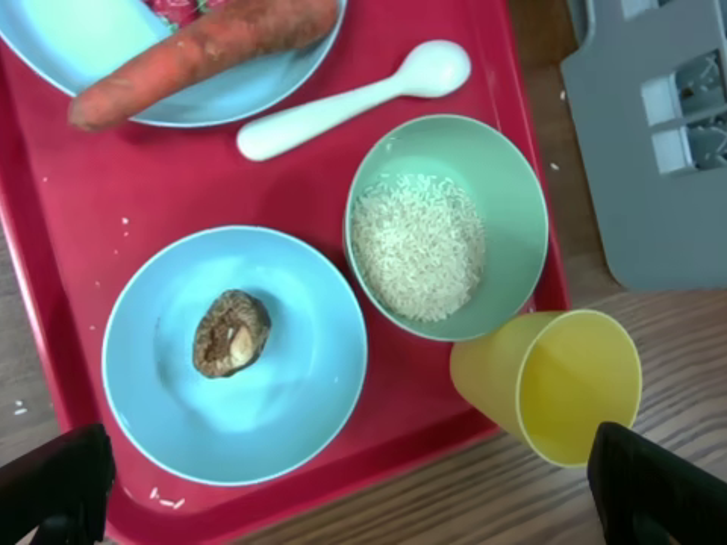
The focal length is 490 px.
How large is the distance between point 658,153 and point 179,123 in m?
0.28

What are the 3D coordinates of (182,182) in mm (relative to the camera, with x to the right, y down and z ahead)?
(-97, -48, 260)

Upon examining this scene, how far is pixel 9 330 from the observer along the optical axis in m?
0.24

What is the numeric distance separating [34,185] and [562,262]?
1.046 ft

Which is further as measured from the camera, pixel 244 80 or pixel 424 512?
pixel 424 512

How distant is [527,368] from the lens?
0.30 metres

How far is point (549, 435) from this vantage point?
0.26m

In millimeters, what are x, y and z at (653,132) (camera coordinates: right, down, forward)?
(175, -84, 297)

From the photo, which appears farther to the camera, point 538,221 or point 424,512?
point 424,512

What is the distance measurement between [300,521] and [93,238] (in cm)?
19.4

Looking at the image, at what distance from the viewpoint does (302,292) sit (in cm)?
26.6

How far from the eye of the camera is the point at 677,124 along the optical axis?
28.6 cm

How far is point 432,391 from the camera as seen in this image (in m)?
0.31

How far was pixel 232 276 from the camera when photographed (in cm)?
25.6

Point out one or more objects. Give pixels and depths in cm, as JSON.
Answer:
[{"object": "pale-green bowl", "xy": [446, 227], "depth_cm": 29.8}, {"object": "yellow cup", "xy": [547, 385], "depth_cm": 29.2}, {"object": "small light-blue dish", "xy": [302, 371], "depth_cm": 27.3}]

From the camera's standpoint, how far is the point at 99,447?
0.09 meters

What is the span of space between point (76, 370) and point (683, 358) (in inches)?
16.11

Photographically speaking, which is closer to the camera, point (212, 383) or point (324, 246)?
point (212, 383)
